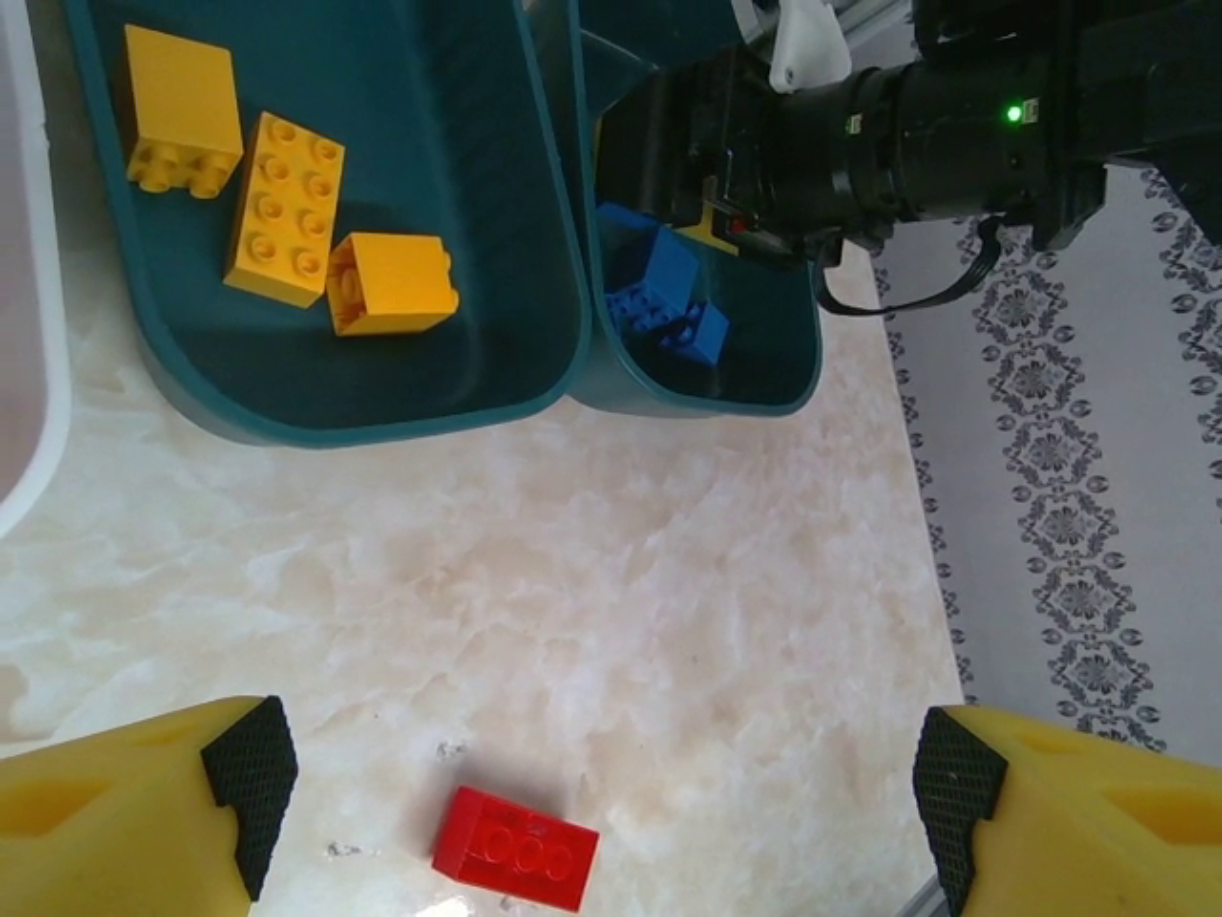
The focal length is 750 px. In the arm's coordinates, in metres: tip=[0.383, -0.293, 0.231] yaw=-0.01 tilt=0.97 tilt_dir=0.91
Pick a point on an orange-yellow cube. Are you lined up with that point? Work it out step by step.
Orange-yellow cube: pixel (388, 281)
Spot straight below the gripper: (176, 687)
Offset right in the picture ~ 0.044 m
Offset up in the picture ~ 0.148 m
Picture right, in the arm's axes = (cos(yaw), sin(yaw)) = (cos(-0.01), sin(-0.01)) = (1.000, -0.010)
Picture up, in the arm's axes = (-sin(yaw), cos(yaw)) = (0.010, 1.000)
Move = offset right * picture right + offset up * picture up = 0.044 * (1.000, -0.010) + 0.148 * (0.010, 1.000) = (0.045, 0.148) m
Goal = tip + move = (0.383, -0.293) + (0.045, 0.148) = (0.428, -0.145) m
Length of the move = sqrt(0.045**2 + 0.148**2) = 0.155 m
Lined up (within 0.02 m)? 0.155 >= 0.02, so no
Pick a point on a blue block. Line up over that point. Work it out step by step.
Blue block: pixel (694, 339)
Spot straight below the gripper: (176, 687)
Offset right in the picture ~ 0.212 m
Offset up in the picture ~ 0.175 m
Picture right, in the arm's axes = (cos(yaw), sin(yaw)) = (cos(-0.01), sin(-0.01)) = (1.000, -0.010)
Picture up, in the arm's axes = (-sin(yaw), cos(yaw)) = (0.010, 1.000)
Move = offset right * picture right + offset up * picture up = 0.212 * (1.000, -0.010) + 0.175 * (0.010, 1.000) = (0.214, 0.173) m
Goal = tip + move = (0.383, -0.293) + (0.214, 0.173) = (0.597, -0.120) m
Length of the move = sqrt(0.214**2 + 0.173**2) = 0.275 m
Lined up before moving (within 0.02 m)? 0.275 >= 0.02, so no
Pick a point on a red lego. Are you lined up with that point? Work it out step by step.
Red lego: pixel (506, 849)
Spot straight below the gripper: (176, 687)
Offset right in the picture ~ 0.120 m
Offset up in the picture ~ -0.062 m
Picture right, in the arm's axes = (cos(yaw), sin(yaw)) = (cos(-0.01), sin(-0.01)) = (1.000, -0.010)
Picture up, in the arm's axes = (-sin(yaw), cos(yaw)) = (0.010, 1.000)
Move = offset right * picture right + offset up * picture up = 0.120 * (1.000, -0.010) + (-0.062) * (0.010, 1.000) = (0.119, -0.063) m
Goal = tip + move = (0.383, -0.293) + (0.119, -0.063) = (0.502, -0.356) m
Length of the move = sqrt(0.119**2 + (-0.063)**2) = 0.135 m
Lined up (within 0.02 m)? 0.135 >= 0.02, so no
